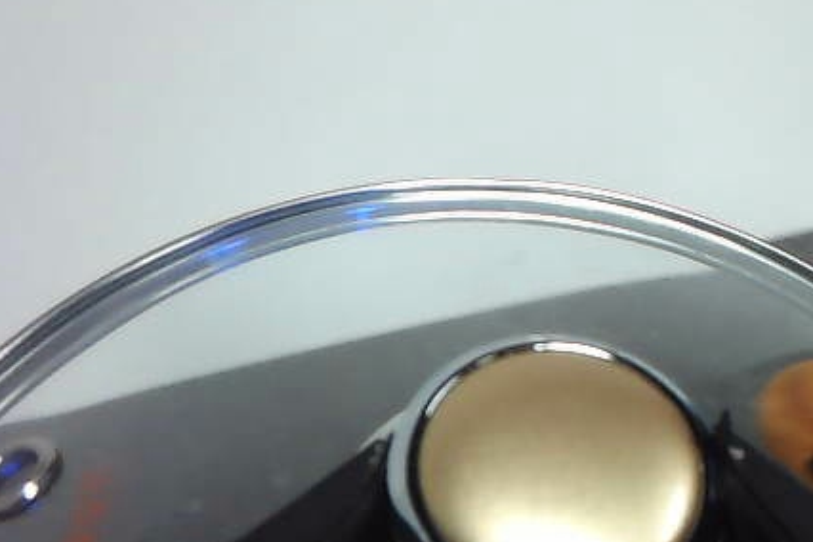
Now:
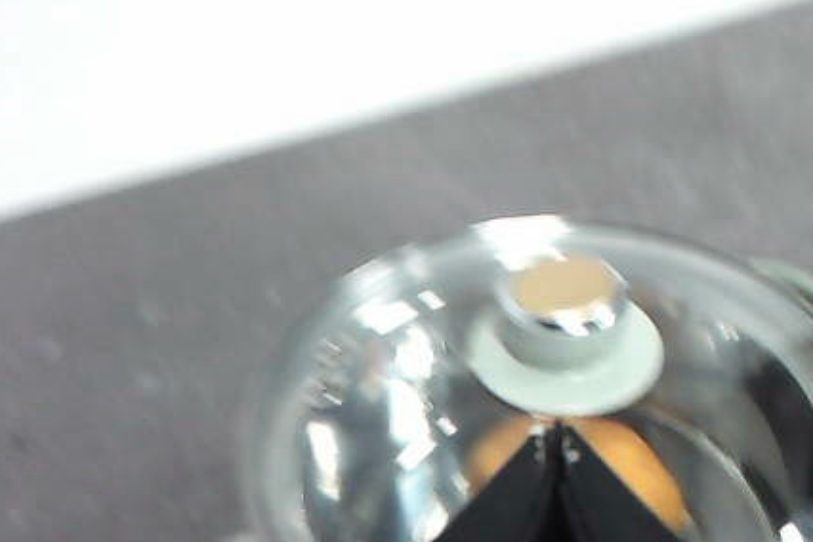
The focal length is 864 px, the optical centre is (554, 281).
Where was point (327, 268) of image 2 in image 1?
hidden
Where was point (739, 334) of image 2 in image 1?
out of view
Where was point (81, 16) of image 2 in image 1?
hidden
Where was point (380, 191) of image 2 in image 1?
hidden
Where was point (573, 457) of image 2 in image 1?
on the gripper
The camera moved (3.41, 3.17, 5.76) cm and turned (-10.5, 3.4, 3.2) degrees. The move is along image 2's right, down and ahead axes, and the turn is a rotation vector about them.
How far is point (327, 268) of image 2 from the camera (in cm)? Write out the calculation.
Match in image 1: hidden, so can't triangulate
Estimated depth ≈ 64.4 cm
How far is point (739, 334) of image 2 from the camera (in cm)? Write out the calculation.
Match in image 1: out of view, so can't triangulate
Estimated depth ≈ 39.6 cm
